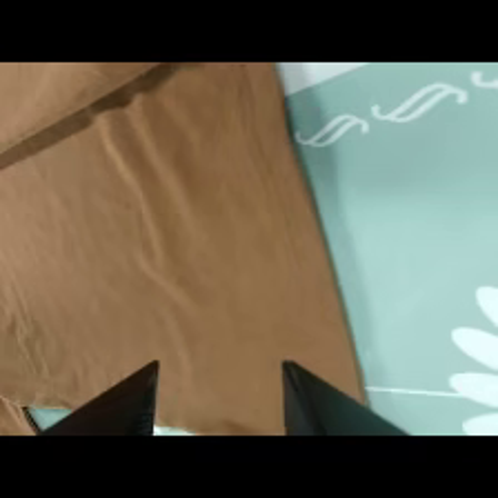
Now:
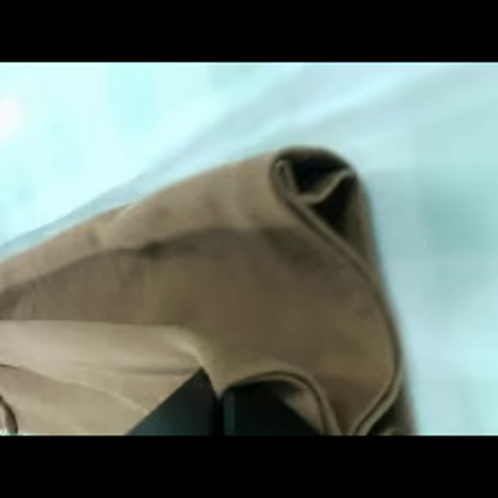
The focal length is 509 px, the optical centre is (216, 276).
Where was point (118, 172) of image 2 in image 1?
out of view
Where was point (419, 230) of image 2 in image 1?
out of view
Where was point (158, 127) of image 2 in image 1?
out of view
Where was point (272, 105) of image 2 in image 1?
out of view
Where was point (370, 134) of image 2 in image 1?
out of view
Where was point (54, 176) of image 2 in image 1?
out of view
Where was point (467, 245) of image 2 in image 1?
out of view
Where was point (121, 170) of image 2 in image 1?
out of view
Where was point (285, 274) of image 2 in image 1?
out of view
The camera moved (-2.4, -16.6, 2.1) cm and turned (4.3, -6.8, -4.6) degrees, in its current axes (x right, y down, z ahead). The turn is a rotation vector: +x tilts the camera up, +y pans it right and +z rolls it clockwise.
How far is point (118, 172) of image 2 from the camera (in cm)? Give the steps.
In image 1: out of view, so can't triangulate
Depth: about 28.3 cm
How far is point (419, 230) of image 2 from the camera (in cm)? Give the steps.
In image 1: out of view, so can't triangulate
Depth: about 16.6 cm
